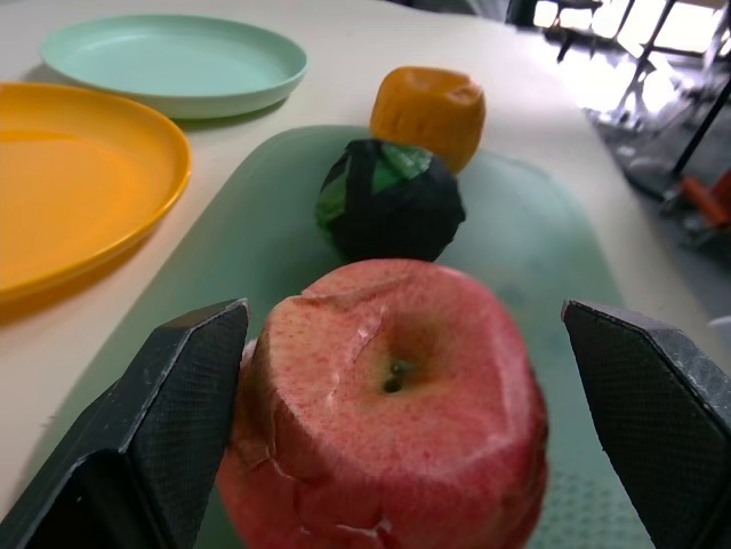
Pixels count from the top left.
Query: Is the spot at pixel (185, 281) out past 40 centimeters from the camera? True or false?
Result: False
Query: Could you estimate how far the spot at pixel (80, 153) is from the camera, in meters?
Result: 0.258 meters
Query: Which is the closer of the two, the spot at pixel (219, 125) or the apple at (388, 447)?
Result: The apple at (388, 447)
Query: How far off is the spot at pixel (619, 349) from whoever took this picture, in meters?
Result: 0.080 meters
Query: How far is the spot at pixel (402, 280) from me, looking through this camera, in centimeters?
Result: 10.5 centimeters
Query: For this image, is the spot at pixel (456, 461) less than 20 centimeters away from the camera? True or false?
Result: True
